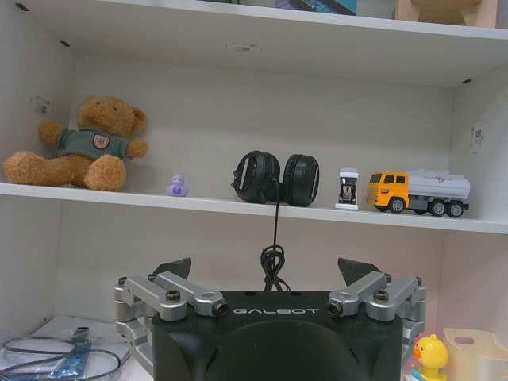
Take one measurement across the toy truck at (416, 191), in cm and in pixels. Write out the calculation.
Real size: about 20.2 cm
Opposite edges: (368, 188), (468, 196)
Size in the image = sqrt((468 - 368)^2 + (196 - 188)^2) = 100 px
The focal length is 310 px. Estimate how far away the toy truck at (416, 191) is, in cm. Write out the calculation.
Depth = focal length * real size / size in the image = 310 * 20.2 / 100 = 62.6 cm
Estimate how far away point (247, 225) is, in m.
0.767
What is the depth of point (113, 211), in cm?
75.9
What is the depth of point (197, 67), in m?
0.764
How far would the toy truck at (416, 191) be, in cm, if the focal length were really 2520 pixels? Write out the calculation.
Depth = focal length * real size / size in the image = 2520 * 20.2 / 100 = 509.0 cm
